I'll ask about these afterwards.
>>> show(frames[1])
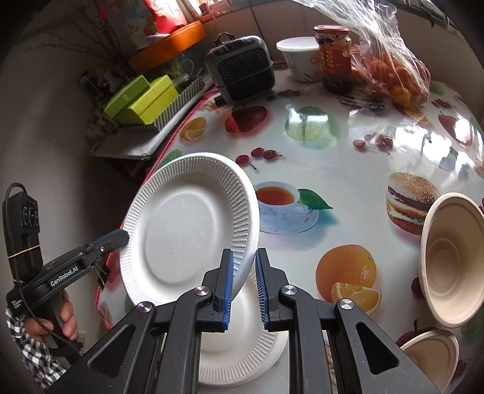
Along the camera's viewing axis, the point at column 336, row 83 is 255 millimetres out.
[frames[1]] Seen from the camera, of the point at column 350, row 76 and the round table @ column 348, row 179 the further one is the point at column 350, row 76.
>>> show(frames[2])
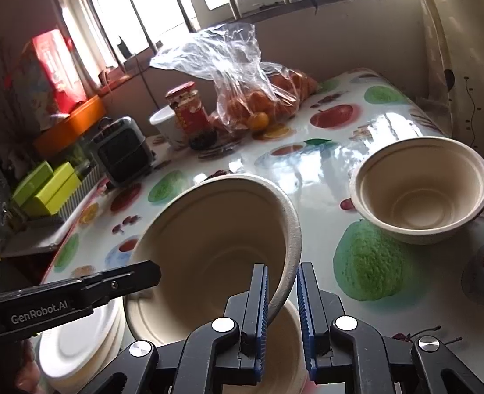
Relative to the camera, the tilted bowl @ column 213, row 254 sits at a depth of 200 millimetres.
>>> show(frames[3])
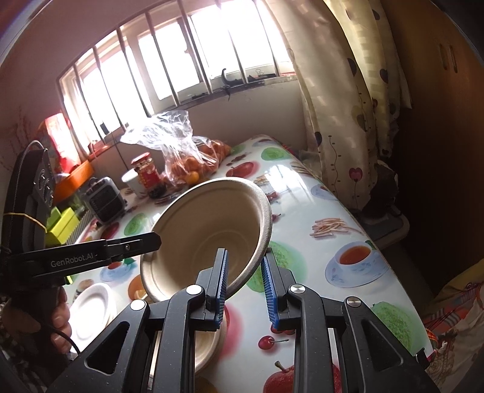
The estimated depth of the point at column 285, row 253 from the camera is 258 millimetres.
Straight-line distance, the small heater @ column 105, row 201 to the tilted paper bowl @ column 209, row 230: 481 millimetres.
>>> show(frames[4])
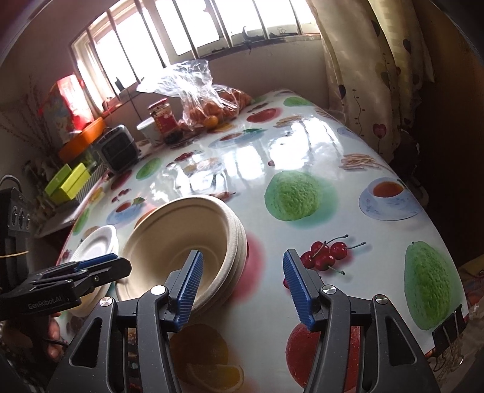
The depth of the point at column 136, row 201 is 338 millimetres.
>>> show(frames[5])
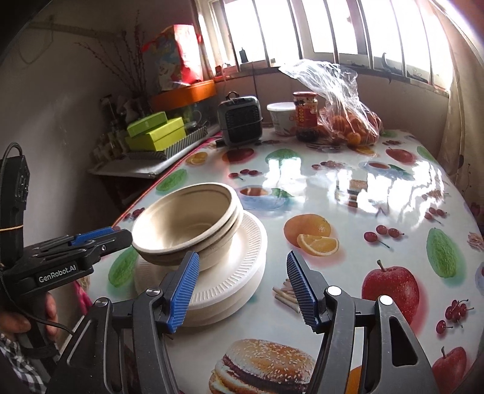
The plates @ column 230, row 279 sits 174 millimetres from the camera.
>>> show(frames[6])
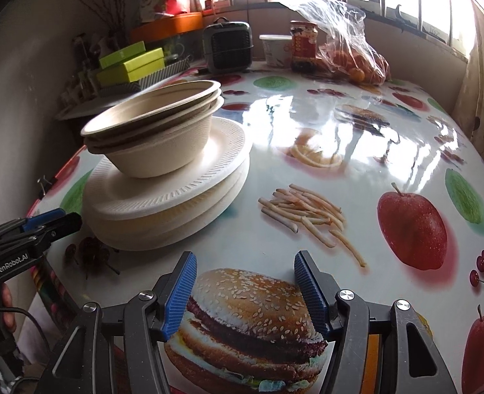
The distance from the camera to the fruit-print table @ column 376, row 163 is 177 millimetres.
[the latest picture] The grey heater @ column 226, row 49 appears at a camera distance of 378 millimetres.
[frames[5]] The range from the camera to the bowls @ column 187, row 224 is 244 millimetres.
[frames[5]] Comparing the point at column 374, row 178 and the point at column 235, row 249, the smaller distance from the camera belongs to the point at column 235, row 249.
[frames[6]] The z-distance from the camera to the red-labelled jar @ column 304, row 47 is 355 millimetres.
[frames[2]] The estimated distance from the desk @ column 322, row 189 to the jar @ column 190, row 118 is 318 millimetres.
